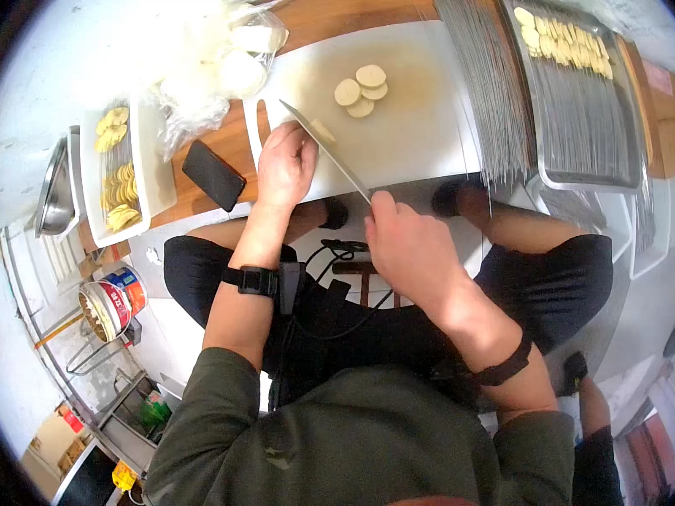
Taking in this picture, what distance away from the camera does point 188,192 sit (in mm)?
471

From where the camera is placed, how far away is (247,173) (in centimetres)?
43.6

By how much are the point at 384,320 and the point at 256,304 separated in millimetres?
176

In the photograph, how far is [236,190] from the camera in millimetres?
443

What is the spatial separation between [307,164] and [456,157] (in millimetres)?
220

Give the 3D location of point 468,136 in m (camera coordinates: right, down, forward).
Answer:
(0.196, -0.180, 0.329)

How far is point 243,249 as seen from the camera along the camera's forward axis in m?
0.33

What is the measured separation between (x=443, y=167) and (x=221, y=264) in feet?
1.16

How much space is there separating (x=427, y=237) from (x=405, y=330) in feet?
0.50

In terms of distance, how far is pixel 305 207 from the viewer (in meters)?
0.60

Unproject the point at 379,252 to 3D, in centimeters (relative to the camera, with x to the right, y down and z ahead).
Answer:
(4.2, -0.1, 25.7)

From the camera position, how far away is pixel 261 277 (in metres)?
0.32

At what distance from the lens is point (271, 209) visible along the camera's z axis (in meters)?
0.33

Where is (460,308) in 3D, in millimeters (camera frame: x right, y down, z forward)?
(119, 54, 229)

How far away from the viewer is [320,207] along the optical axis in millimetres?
632

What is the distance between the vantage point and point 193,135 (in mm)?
420
